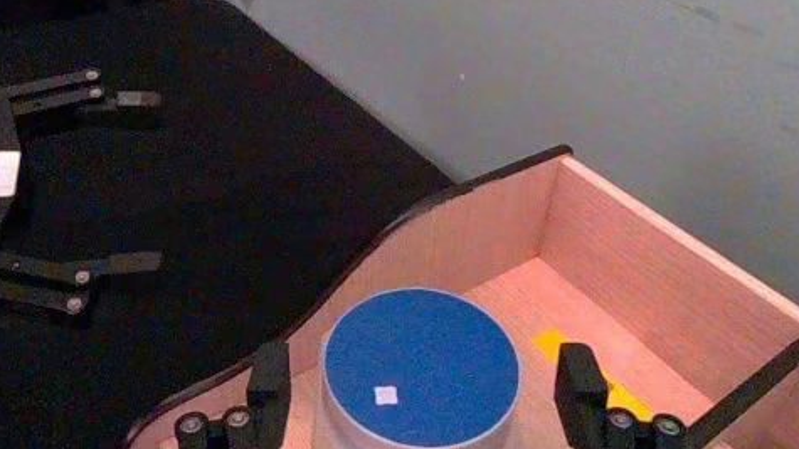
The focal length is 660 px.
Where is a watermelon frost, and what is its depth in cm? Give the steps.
Location: (419, 387)
Edges: (322, 402), (519, 392)
Span in the image = √((519 − 322)² + (402 − 392)²) = 197 px
True span ≈ 4.8 cm
Distance = focal length × true span ÷ span in the image = 660 × 4.8 ÷ 197 = 16.1 cm
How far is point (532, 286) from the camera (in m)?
0.282
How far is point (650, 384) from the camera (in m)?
0.244
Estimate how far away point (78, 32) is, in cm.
66.7
